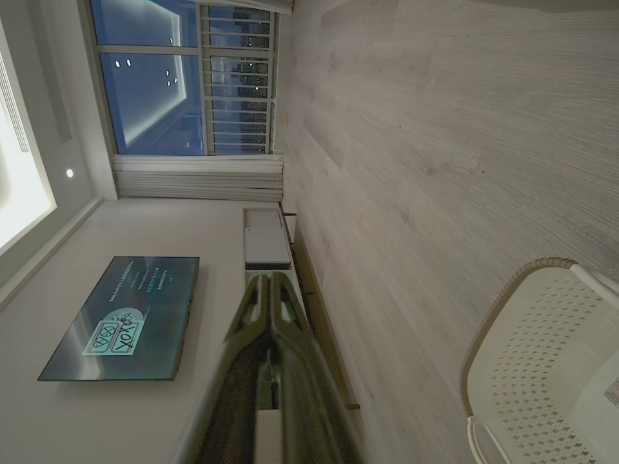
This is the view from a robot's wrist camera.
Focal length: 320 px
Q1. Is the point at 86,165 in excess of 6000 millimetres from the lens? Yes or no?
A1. No.

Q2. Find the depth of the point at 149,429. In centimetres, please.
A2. 139.7 centimetres.

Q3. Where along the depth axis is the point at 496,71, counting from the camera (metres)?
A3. 0.690 metres.

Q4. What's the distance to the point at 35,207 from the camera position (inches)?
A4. 113.0 inches.

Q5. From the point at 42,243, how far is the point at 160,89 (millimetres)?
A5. 2242 millimetres.

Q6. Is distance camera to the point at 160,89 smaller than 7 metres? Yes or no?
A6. Yes.

